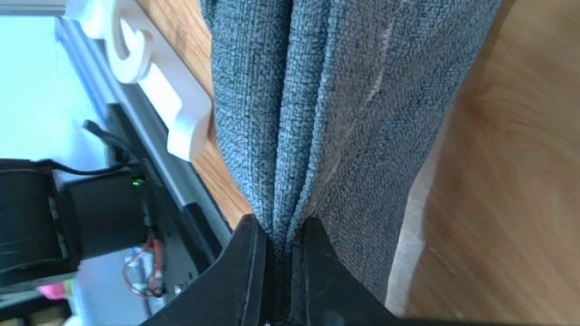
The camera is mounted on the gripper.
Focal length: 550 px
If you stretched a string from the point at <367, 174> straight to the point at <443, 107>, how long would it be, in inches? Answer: 1.2 inches
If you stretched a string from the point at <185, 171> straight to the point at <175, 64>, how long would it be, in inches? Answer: 3.8 inches
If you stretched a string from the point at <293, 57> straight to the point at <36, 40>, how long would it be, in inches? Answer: 24.6 inches
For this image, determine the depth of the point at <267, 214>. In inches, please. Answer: 4.8 inches
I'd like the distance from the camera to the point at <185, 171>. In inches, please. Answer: 16.5 inches
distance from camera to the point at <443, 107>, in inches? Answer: 6.1 inches
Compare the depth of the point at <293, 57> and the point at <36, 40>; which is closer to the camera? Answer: the point at <293, 57>
